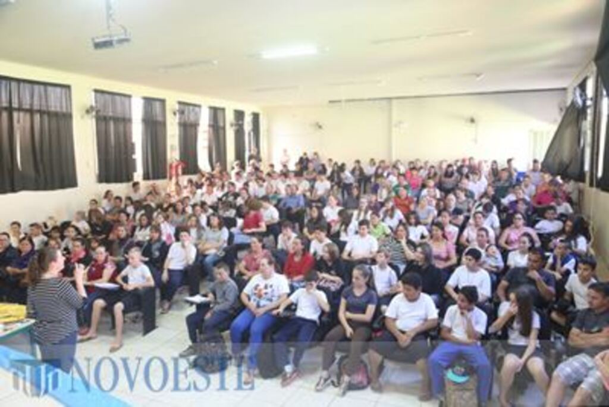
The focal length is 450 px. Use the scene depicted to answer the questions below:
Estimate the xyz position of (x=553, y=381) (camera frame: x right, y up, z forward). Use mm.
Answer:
(1756, -1253, 3203)

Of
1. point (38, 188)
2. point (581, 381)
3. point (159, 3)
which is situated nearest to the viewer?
point (581, 381)

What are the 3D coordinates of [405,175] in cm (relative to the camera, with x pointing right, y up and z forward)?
(260, 73, 1171)

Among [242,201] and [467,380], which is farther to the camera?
[242,201]

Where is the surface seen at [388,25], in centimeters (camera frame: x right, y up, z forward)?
(109, 230, 586)

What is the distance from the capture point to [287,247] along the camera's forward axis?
6168mm

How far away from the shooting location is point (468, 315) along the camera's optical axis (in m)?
3.77

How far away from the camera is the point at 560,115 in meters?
13.4

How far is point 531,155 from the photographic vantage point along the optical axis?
45.4 ft

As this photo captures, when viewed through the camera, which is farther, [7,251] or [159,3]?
[7,251]

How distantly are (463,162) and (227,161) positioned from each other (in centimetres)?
731

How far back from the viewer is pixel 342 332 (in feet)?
13.7

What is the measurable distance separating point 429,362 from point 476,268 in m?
1.33

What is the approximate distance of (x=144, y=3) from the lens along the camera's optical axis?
4785 millimetres

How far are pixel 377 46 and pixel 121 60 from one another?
14.3 ft

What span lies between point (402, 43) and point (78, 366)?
5.96 metres

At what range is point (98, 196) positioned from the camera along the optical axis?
9.72m

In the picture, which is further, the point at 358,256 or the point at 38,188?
the point at 38,188

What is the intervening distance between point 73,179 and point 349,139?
9.50 metres

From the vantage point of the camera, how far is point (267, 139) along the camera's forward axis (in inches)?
679

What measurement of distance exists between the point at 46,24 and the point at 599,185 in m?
7.90

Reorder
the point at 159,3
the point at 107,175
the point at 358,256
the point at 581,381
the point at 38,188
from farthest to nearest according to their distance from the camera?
the point at 107,175 → the point at 38,188 → the point at 358,256 → the point at 159,3 → the point at 581,381

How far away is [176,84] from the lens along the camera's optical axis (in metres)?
10.8
